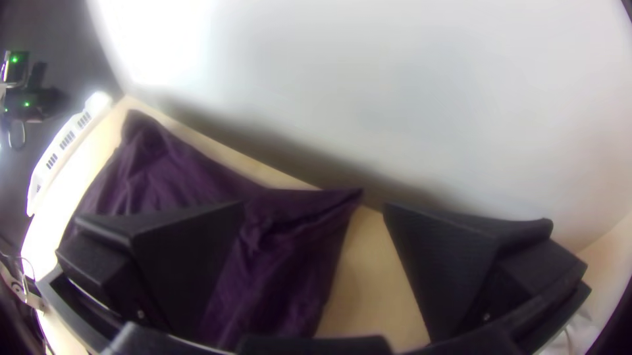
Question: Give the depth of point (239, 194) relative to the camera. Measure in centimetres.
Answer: Its depth is about 31.5 centimetres.

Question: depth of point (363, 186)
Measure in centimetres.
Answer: Depth: 46.8 centimetres.

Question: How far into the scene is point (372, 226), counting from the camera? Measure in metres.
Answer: Point (372, 226) sits about 0.292 metres away.

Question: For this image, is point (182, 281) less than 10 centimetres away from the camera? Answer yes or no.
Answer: yes

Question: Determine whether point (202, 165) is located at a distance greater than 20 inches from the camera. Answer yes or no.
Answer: no

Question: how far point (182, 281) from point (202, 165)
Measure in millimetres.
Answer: 325 millimetres or so.

